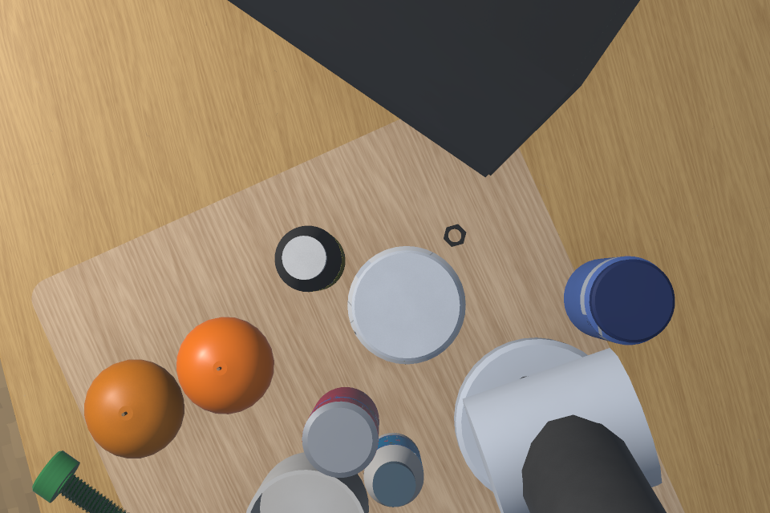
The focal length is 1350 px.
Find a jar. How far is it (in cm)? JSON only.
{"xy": [619, 300], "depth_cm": 93.1}
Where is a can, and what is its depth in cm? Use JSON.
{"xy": [342, 433], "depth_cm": 93.2}
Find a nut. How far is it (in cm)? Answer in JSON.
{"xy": [459, 229], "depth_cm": 105.9}
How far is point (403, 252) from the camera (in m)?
0.966
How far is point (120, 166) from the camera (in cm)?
107.0
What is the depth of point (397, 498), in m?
0.935
